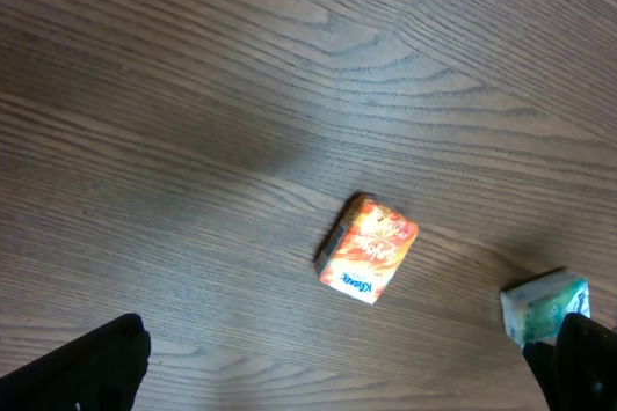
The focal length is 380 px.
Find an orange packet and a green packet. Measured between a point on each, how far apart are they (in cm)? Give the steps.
Orange packet: at (372, 236), depth ≈ 28.4 cm
Green packet: at (541, 301), depth ≈ 33.1 cm
Difference across the image ≈ 16.6 cm
Depth difference = 33.1 − 28.4 = 4.7 cm
Distance = √(difference across the image² + depth difference²) = √(16.6² + 4.7²) = 17.3 cm
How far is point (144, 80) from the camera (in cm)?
24.8
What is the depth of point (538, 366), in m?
0.315
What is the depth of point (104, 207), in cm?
27.0
